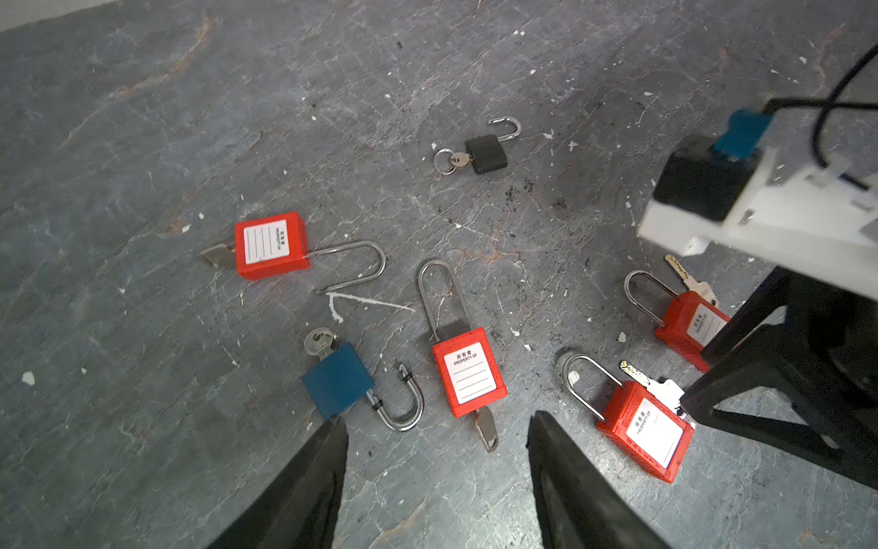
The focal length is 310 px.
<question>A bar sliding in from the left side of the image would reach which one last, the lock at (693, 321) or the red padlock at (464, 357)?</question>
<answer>the lock</answer>
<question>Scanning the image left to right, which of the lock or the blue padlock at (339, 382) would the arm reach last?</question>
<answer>the lock</answer>
